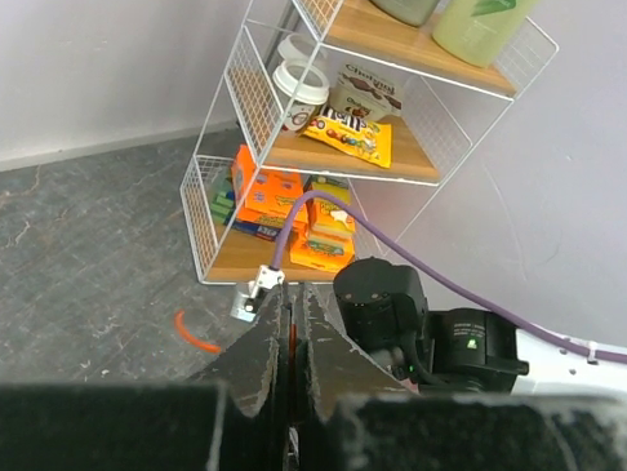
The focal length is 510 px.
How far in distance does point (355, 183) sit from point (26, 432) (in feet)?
3.02

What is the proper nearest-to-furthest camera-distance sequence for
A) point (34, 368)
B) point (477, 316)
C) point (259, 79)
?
point (477, 316) < point (34, 368) < point (259, 79)

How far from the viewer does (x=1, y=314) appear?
23.33 inches

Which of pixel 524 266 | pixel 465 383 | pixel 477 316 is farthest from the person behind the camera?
pixel 524 266

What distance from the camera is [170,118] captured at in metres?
0.94

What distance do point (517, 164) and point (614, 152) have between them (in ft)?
0.41

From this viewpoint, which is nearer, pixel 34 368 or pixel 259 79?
pixel 34 368

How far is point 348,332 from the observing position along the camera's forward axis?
436 mm

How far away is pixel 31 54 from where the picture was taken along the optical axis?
2.153 ft

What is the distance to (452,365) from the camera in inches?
16.56

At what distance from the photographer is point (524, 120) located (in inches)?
28.34

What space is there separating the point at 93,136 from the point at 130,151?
0.212 ft

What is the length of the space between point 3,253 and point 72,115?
251 millimetres

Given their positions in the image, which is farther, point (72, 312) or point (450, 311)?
point (72, 312)

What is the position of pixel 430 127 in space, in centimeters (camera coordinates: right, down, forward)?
(17.6, -16.3, 76.5)

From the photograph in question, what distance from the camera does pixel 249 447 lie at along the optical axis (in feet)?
0.14

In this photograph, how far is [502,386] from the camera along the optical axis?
0.41 meters

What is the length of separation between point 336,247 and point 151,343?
336mm

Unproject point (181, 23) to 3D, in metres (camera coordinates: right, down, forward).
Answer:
(-0.209, -0.334, 0.788)

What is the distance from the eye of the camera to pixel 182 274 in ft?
2.45

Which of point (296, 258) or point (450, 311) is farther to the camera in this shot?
point (296, 258)

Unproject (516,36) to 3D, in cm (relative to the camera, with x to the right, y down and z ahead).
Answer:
(26.1, -25.6, 65.1)

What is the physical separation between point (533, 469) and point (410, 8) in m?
0.66
